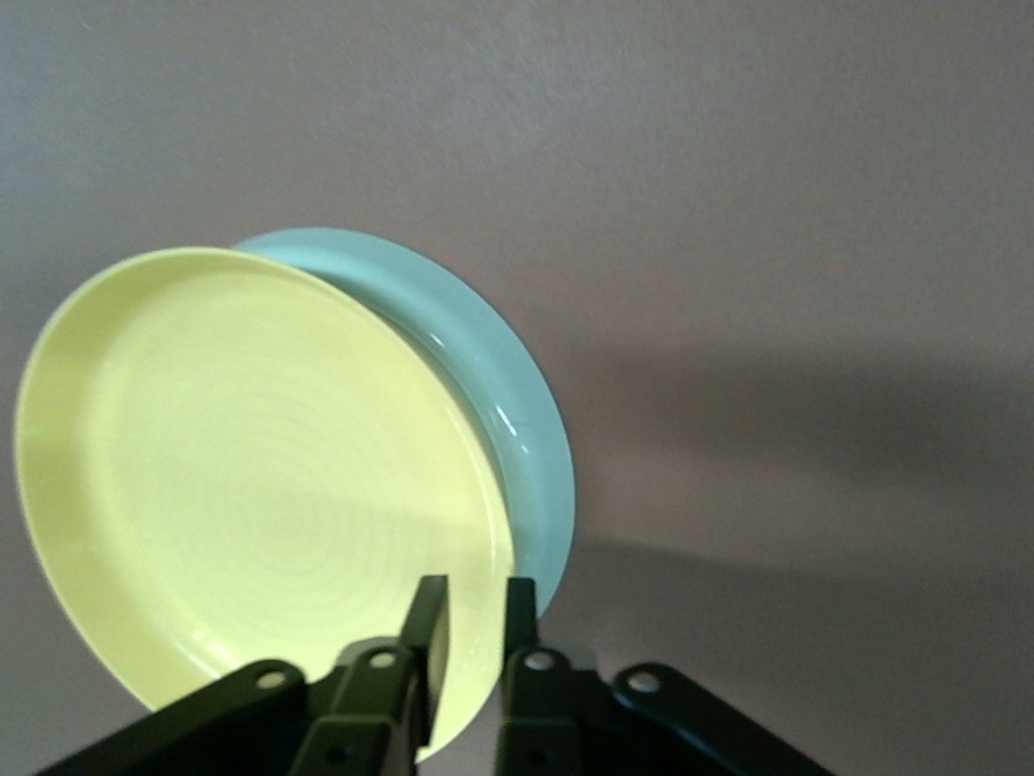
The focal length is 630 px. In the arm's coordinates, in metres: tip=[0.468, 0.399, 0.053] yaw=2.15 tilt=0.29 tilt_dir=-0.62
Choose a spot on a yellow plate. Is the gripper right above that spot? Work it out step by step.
Yellow plate: pixel (249, 468)
Spot straight below the gripper: (527, 536)
Offset right in the image ≈ -0.106 m
Offset up in the image ≈ 0.015 m
Image right, in the arm's axes = (cos(yaw), sin(yaw)) = (cos(2.15), sin(2.15)) = (-0.547, 0.837)
Image up, in the arm's axes = (-sin(yaw), cos(yaw)) = (-0.837, -0.547)
Move = offset right × image right + offset up × image up = -0.106 × (-0.547, 0.837) + 0.015 × (-0.837, -0.547) = (0.045, -0.097) m
Target = tip + move = (0.468, 0.399) + (0.045, -0.097) = (0.513, 0.302) m
Distance to move = √(0.045² + (-0.097)²) = 0.107 m
Lined up (within 0.02 m)? 0.107 ≥ 0.02, so no
